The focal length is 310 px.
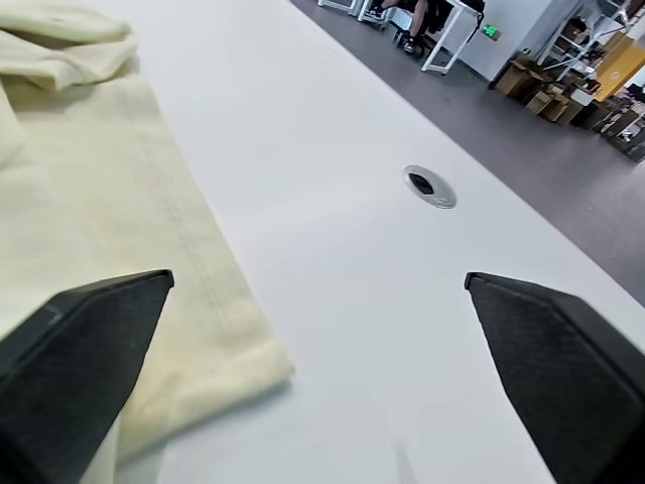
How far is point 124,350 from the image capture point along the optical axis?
0.255 feet

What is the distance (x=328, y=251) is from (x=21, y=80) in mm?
205

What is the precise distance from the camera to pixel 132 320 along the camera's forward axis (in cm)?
8.0

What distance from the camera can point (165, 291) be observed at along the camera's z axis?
3.77 inches

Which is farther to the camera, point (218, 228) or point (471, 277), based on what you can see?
point (218, 228)

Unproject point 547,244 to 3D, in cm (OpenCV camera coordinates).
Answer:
(23.0, -1.5, 31.1)

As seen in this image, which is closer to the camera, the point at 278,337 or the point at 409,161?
the point at 278,337

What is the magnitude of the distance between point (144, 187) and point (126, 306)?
110 millimetres

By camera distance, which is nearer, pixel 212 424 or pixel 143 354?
pixel 143 354

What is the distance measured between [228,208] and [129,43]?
173mm

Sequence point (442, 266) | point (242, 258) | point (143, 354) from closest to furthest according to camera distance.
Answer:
point (143, 354) → point (242, 258) → point (442, 266)

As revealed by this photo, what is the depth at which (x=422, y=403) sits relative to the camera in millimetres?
151

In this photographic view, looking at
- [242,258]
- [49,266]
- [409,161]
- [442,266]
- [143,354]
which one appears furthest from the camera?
[409,161]

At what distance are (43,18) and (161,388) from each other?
26.4cm

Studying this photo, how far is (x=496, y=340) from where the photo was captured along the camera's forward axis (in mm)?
84

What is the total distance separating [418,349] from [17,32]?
0.328 meters

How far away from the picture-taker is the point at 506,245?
281mm

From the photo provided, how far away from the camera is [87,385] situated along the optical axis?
6.4cm

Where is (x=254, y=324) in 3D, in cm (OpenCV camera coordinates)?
(-3.1, 3.0, 14.3)

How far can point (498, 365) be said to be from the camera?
0.084 m

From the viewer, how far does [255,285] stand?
0.156 metres

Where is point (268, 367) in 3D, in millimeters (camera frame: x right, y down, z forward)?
(-23, 47, 133)

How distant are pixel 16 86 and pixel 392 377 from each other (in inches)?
10.32
